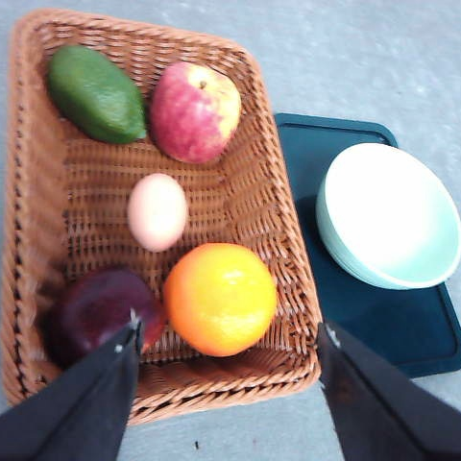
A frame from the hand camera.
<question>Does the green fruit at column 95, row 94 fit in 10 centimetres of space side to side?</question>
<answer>yes</answer>
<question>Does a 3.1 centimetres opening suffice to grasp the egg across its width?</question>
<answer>no</answer>
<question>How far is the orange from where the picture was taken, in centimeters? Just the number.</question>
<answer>27.7</answer>
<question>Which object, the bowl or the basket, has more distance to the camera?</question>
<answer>bowl</answer>
